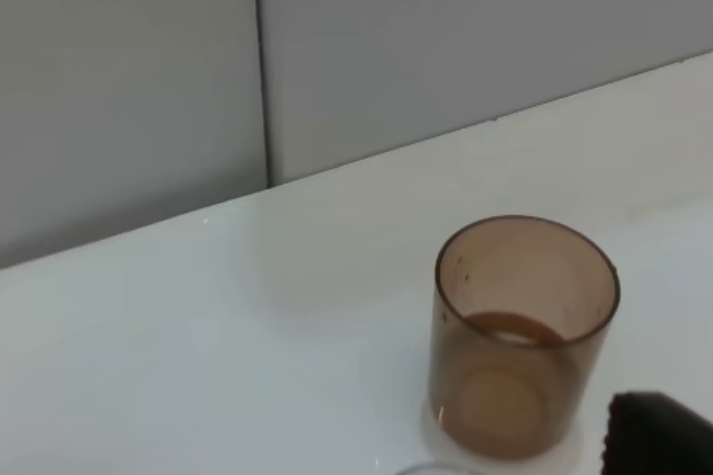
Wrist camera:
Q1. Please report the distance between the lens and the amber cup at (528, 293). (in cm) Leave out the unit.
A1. 41.4

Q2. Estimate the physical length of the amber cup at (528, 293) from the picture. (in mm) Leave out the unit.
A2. 98

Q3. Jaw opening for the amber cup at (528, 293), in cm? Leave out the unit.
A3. 6.3

